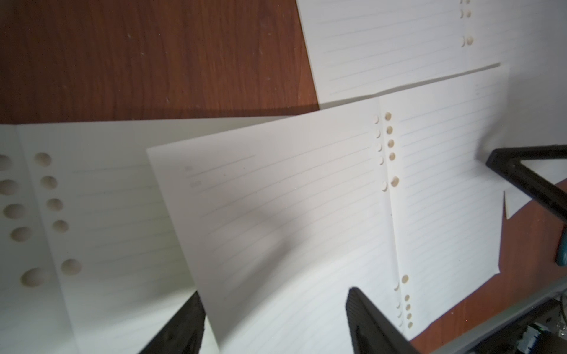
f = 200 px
Q: Robot, how far forward along the gripper's pointing direction is the page seen at (276, 198) from your fingertips?
A: 4.4 centimetres
Q: For the hand to aim right at the page seen at (276, 198), up or down according to its camera?
A: up
